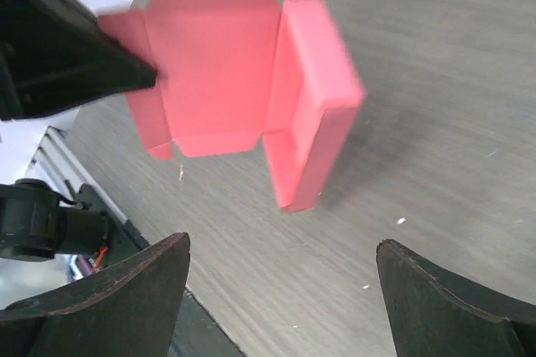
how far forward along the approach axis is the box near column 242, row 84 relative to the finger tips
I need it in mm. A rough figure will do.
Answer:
138 millimetres
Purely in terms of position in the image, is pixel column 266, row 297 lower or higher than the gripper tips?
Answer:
Lower
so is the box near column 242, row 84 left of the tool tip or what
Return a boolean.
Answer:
True
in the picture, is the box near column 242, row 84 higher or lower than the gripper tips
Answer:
Higher
